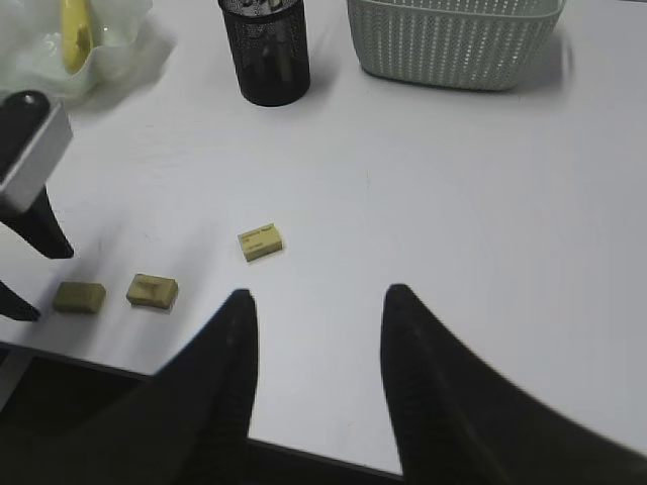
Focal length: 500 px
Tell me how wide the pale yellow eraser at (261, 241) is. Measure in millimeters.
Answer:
21
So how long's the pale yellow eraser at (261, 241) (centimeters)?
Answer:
3
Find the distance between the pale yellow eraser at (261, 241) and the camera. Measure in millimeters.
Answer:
389
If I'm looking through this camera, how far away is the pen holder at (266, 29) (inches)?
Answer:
17
